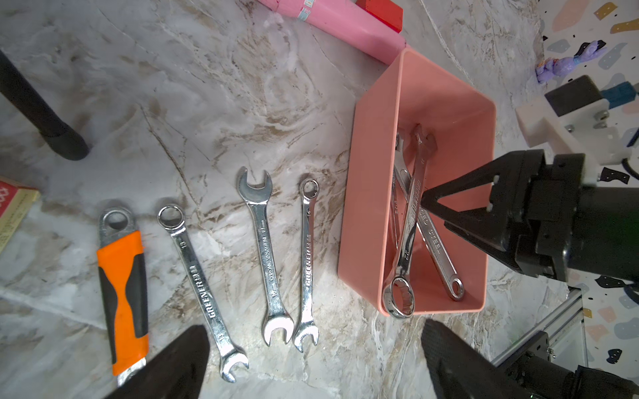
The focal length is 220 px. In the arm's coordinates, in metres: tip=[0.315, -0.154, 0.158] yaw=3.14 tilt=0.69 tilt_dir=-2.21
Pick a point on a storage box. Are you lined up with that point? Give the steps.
Storage box: pixel (416, 94)
Where the gripper would land, going straight down: (252, 270)
Error right in the image ≈ 0.173 m
Error up in the image ≈ 0.184 m
Image right, in the arm's axes = (cos(yaw), sin(yaw)) = (cos(3.14), sin(3.14)) = (-1.000, 0.002)
Image up, in the arm's axes = (-sin(yaw), cos(yaw)) = (-0.002, -1.000)
Move = error right × image right + error up × image up = 0.173 × (-1.000, 0.002) + 0.184 × (-0.002, -1.000) = (-0.173, -0.184) m
Goal = tip + move = (0.315, -0.154) + (-0.173, -0.184) = (0.142, -0.338) m
Distance to move = √((-0.173)² + (-0.184)²) = 0.253 m
Lined up (within 0.02 m)? 0.253 ≥ 0.02, so no
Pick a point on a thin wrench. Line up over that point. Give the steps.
Thin wrench: pixel (307, 329)
Where the gripper would land, going straight down: (252, 270)
Error right in the image ≈ 0.060 m
Error up in the image ≈ -0.063 m
Image right, in the arm's axes = (cos(yaw), sin(yaw)) = (cos(3.14), sin(3.14)) = (-1.000, 0.002)
Image up, in the arm's axes = (-sin(yaw), cos(yaw)) = (-0.002, -1.000)
Move = error right × image right + error up × image up = 0.060 × (-1.000, 0.002) + (-0.063) × (-0.002, -1.000) = (-0.060, 0.063) m
Goal = tip + move = (0.315, -0.154) + (-0.060, 0.063) = (0.255, -0.091) m
Distance to move = √((-0.060)² + 0.063²) = 0.087 m
Lined up to begin with (within 0.02 m)? 0.087 ≥ 0.02, so no
